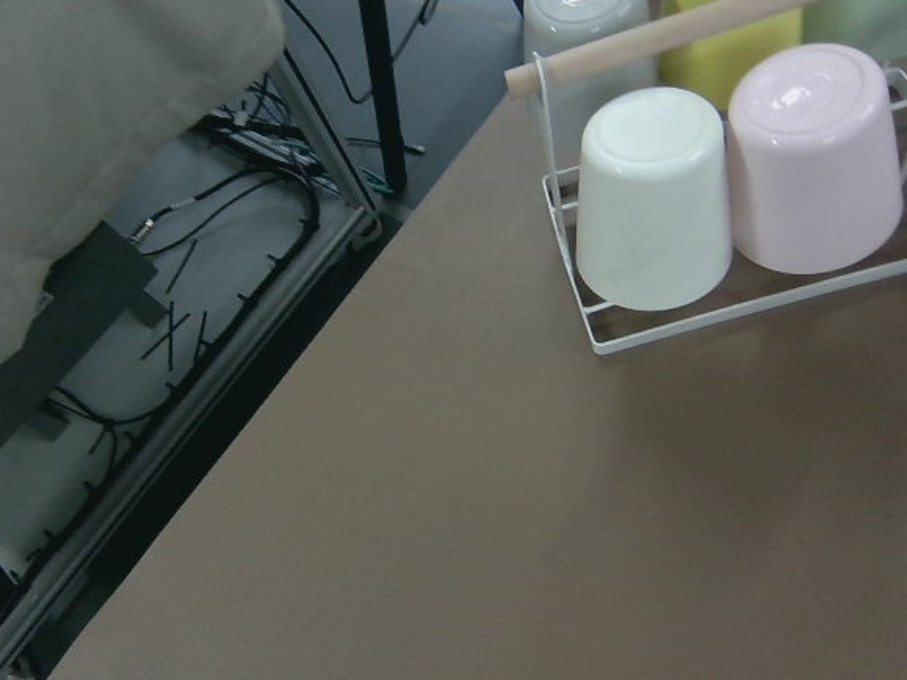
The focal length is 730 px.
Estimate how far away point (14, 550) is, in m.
1.090
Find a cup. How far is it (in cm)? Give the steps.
Location: (654, 246)
Opposite edges: (654, 88), (654, 309)
Span in pixels = 309 - 88 = 221 px
Physical span ≈ 10.0 cm
Depth = focal length × physical span / span in pixels = 730 × 10.0 / 221 = 33.0 cm
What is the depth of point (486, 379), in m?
0.461
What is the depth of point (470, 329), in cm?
48.2
